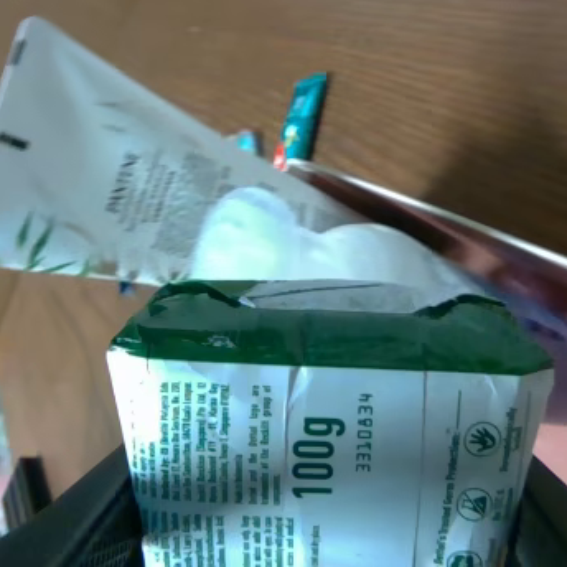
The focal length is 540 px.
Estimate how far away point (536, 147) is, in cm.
26.5
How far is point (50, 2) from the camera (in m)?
0.77
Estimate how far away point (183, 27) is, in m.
0.63
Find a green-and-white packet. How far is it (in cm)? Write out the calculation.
Pixel: (332, 401)
Edge pixels: (122, 424), (538, 424)
Size in the image = 538 - 122 = 416 px
True size ~ 5.0 cm
Depth = focal length * true size / size in the image = 540 * 5.0 / 416 = 6.5 cm
